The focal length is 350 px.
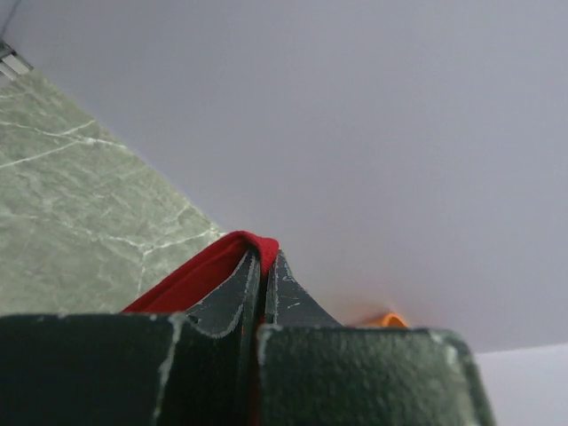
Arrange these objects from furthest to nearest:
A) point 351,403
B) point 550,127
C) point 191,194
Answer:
point 191,194 > point 550,127 > point 351,403

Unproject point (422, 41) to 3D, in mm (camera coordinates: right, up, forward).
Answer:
(181, 225, 445)

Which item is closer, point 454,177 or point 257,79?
point 257,79

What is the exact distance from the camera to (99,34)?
20.51 inches

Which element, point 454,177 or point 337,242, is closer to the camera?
point 454,177

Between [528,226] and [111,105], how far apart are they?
766mm

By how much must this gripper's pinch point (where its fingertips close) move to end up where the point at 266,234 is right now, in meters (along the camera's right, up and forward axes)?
(-0.029, -0.025, 0.608)

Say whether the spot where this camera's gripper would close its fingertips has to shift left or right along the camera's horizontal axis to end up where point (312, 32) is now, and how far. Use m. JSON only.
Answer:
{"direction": "right", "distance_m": 0.046}

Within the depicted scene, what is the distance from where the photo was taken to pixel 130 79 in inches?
22.12

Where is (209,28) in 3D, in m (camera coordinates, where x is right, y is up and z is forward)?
(-0.102, 0.262, 0.485)

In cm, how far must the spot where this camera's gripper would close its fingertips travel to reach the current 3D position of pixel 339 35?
40.9

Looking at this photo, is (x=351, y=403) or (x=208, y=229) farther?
(x=208, y=229)

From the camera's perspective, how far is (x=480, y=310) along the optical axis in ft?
2.616

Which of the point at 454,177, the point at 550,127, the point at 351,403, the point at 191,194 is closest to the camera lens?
the point at 351,403

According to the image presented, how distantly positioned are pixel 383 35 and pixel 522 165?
300 millimetres

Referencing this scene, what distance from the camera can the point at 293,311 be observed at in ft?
0.268

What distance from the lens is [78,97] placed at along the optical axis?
0.603 meters

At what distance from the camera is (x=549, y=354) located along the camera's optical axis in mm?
818

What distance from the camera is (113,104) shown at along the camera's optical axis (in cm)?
60.2

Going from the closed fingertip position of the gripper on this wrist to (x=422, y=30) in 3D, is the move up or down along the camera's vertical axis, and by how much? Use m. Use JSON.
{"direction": "up", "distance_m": 0.252}

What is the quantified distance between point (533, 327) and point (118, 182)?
37.42 inches

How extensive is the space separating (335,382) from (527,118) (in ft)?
1.930

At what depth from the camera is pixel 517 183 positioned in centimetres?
55.5

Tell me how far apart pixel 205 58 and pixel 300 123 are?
0.570 feet

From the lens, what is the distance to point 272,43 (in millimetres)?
481

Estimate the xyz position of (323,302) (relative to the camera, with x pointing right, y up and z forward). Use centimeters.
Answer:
(10.5, -22.4, 89.6)

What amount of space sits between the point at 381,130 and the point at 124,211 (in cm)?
45.0
